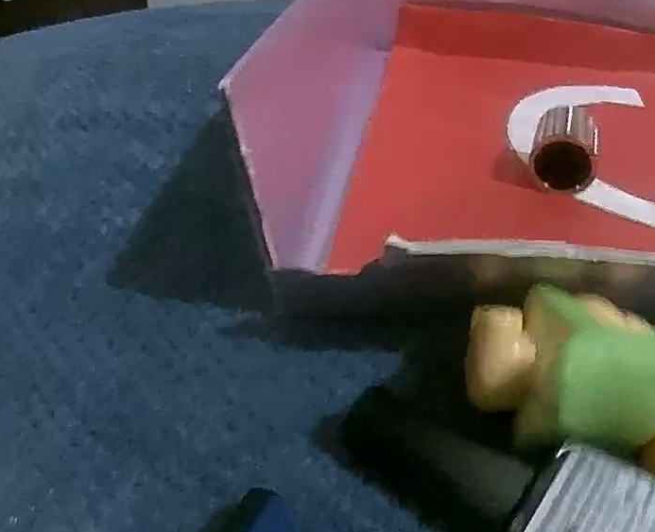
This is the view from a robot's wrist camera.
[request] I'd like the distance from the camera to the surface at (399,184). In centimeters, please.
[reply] 21.1 cm, roughly.
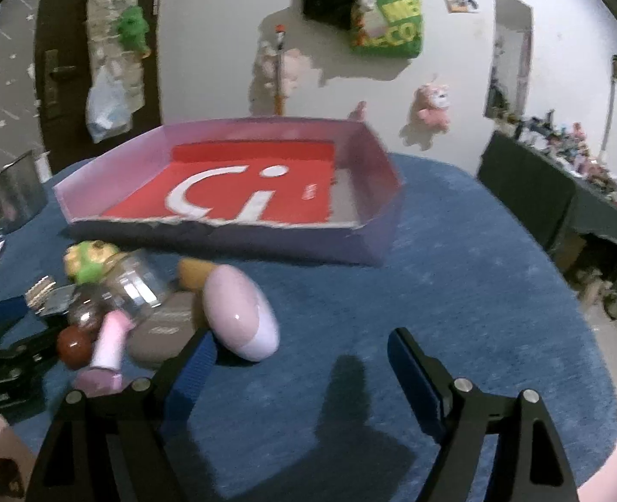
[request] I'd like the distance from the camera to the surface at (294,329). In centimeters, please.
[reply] 15.0 cm, roughly.
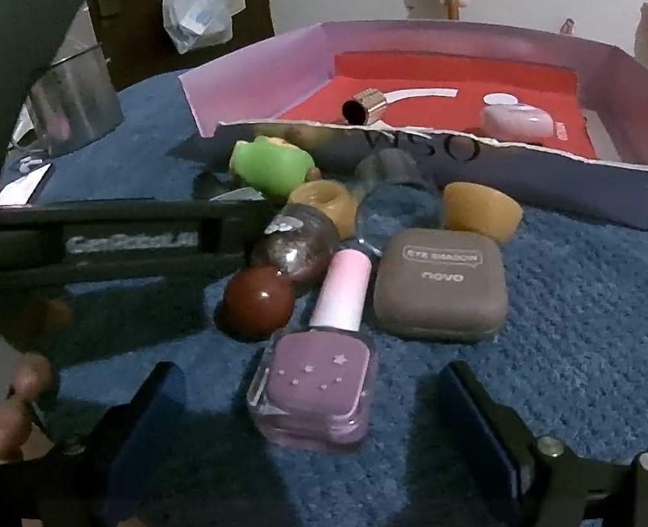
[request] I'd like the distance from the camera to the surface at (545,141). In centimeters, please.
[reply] 24.1 cm, roughly.
